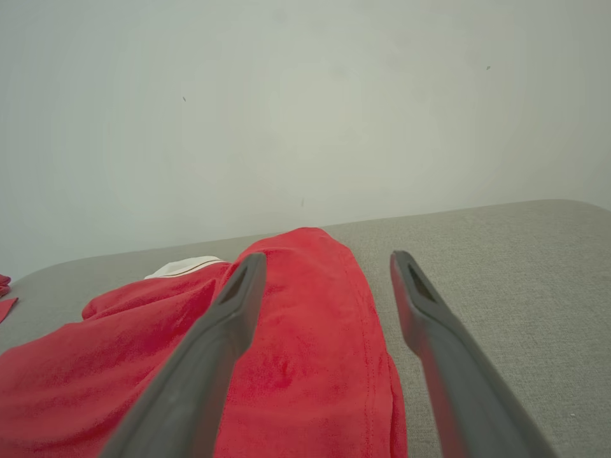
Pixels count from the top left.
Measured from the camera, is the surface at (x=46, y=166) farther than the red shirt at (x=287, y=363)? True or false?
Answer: true
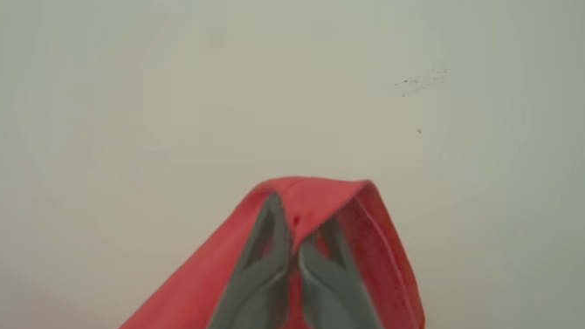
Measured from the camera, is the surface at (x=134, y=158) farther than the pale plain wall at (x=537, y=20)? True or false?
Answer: true
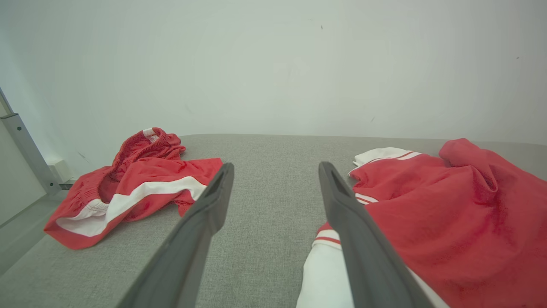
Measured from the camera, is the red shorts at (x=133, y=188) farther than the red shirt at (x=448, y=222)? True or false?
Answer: true
